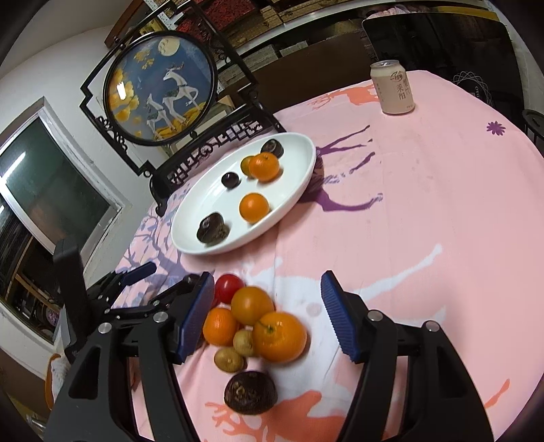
Q: Give the depth of the spot at pixel 159,68 relative to the camera.
1) 26 inches 2) 13 inches 3) 4 inches 4) 7 inches
A: 2)
Q: If you measured straight from the spot at pixel 181,245 to the spot at pixel 182,339 with a ruler, what would you get?
1) 2 inches 2) 18 inches 3) 5 inches 4) 9 inches
A: 4)
Q: whats closer to the camera the spot at pixel 392,72 or the spot at pixel 182,339
1) the spot at pixel 392,72 2) the spot at pixel 182,339
A: 2)
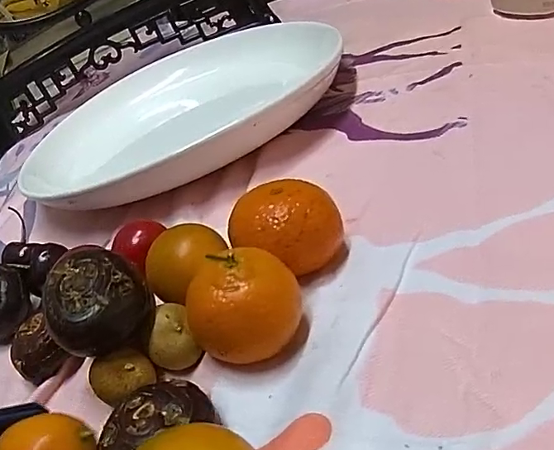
Q: Give the depth of the spot at pixel 162,351 relative to the camera.
1) 23 inches 2) 13 inches 3) 40 inches 4) 7 inches
A: 4)
Q: If you measured straight from the spot at pixel 522,449 to the spot at pixel 190,205 with a ruler, what would you get?
1) 4 inches 2) 1 inch 3) 8 inches 4) 2 inches
A: 3)
Q: whats closer to the camera the spot at pixel 230,152 or the spot at pixel 50,52
1) the spot at pixel 230,152 2) the spot at pixel 50,52
A: 1)
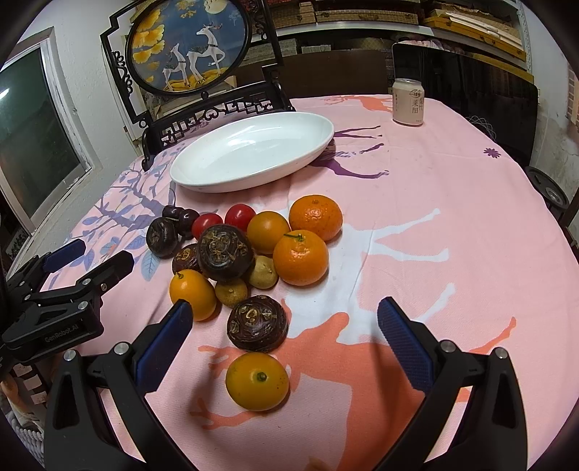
Q: Give the depth of the spot at pixel 263,351 relative to the camera.
1) 2 inches 2) 5 inches
A: 2)
Q: If you measured straight from the spot at pixel 304,170 to the spot at pixel 140,258 with a ruler, what would you get?
1) 18 inches 2) 34 inches 3) 9 inches 4) 5 inches
A: 3)
Q: whats closer to the camera the spot at pixel 304,170 or the spot at pixel 117,162
1) the spot at pixel 117,162 2) the spot at pixel 304,170
A: 2)
